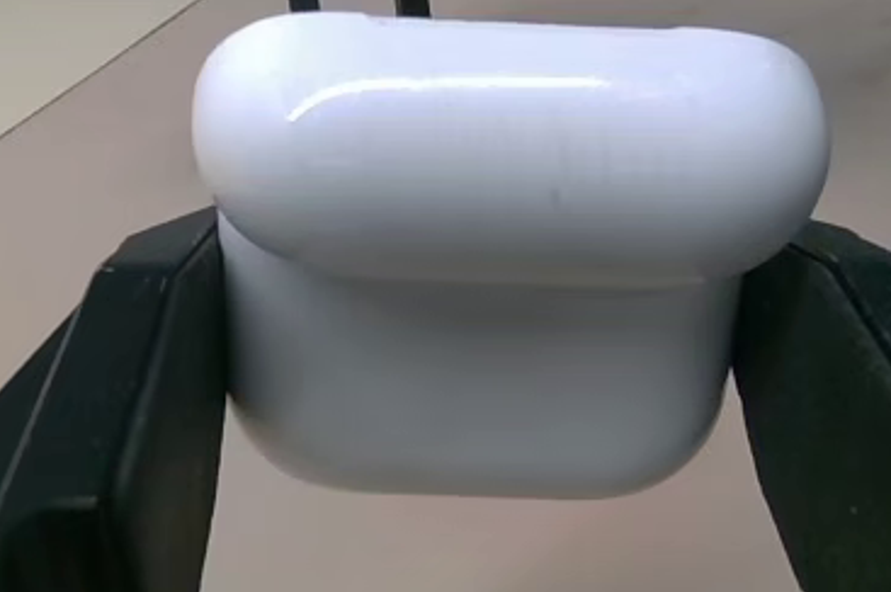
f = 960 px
need width of the glossy white pebble-shaped case
Answer in cm. Round it. approximately 4 cm
What's the depth to the glossy white pebble-shaped case (cm)? Round it. approximately 7 cm
